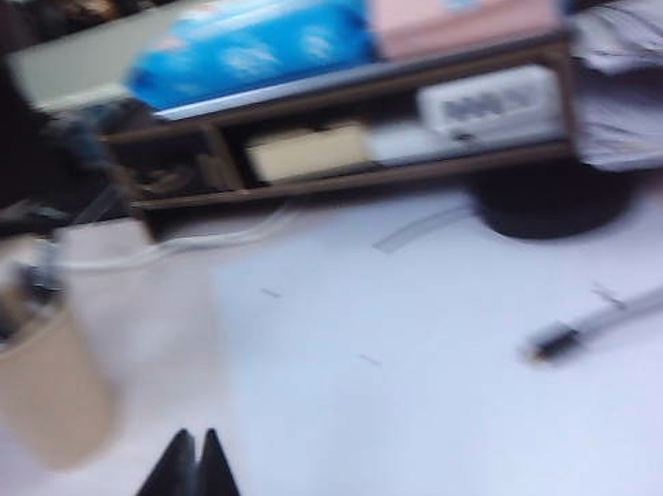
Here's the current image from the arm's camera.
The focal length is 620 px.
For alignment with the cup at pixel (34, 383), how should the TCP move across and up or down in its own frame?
11.2 centimeters to the left, 17.3 centimeters down

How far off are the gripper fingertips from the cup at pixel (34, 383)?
26.3 centimeters

